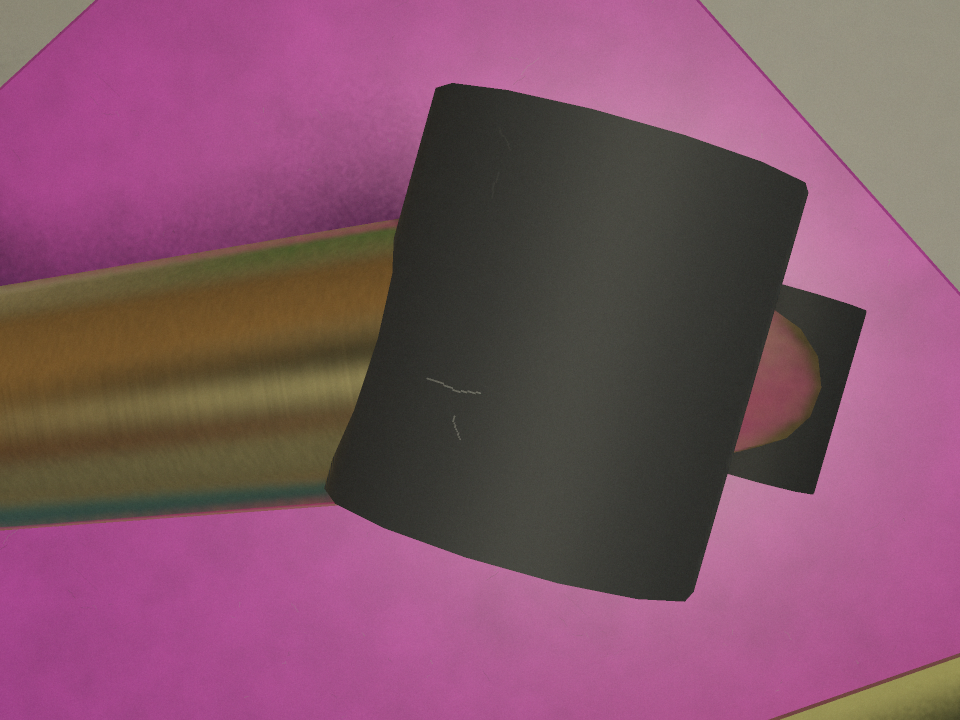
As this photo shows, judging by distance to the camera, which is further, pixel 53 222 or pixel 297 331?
pixel 53 222

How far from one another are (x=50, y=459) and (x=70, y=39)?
639mm

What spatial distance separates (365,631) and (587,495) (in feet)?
2.272

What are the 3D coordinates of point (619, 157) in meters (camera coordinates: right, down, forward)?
(0.026, -0.038, 0.328)

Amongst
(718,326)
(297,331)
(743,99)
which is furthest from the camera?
(743,99)

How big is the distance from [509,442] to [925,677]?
28.66 inches

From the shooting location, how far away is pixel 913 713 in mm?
994

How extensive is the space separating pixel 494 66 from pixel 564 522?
69.1cm

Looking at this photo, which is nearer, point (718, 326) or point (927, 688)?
point (718, 326)

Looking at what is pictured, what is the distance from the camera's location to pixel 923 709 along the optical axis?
3.260ft

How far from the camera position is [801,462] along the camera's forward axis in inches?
30.95

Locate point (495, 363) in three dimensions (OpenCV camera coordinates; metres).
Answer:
(0.003, 0.001, 0.332)

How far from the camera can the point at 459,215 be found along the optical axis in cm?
33.9

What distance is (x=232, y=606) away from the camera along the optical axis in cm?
100.6

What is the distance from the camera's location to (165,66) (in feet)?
3.263

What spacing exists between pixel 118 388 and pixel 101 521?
0.055m

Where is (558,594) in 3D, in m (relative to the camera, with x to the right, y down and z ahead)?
(0.046, 0.136, 1.002)

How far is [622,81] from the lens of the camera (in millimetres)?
991

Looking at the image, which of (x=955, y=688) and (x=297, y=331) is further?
(x=955, y=688)

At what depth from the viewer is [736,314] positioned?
0.342 meters

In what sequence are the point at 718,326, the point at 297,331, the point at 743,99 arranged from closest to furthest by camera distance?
the point at 718,326, the point at 297,331, the point at 743,99

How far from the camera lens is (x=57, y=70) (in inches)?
39.20

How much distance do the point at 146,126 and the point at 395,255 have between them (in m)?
0.668
